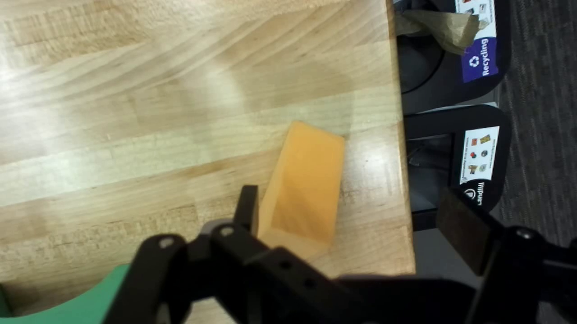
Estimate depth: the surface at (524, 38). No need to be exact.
~1.26 m.
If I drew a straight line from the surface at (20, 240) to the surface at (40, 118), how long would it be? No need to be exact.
~0.09 m.
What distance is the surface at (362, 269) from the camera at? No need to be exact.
~0.25 m.
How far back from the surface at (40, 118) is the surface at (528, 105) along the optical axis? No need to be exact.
~1.14 m.
